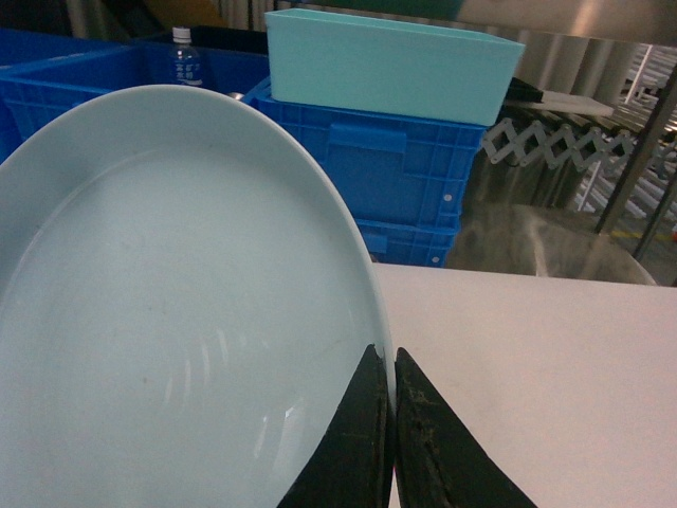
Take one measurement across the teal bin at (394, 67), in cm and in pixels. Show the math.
Real span ≈ 30.5 cm
Edge pixels: (268, 52), (509, 82)
Span in the image = √((509 - 268)² + (82 - 52)²) = 243 px
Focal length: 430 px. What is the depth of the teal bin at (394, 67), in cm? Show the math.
Depth = focal length · real span / span in the image = 430 · 30.5 / 243 = 54.0 cm
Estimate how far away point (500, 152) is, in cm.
152.0
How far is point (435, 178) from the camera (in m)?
0.607
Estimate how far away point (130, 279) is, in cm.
14.3
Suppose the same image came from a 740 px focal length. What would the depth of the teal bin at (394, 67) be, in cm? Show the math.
Depth = focal length · real span / span in the image = 740 · 30.5 / 243 = 92.9 cm
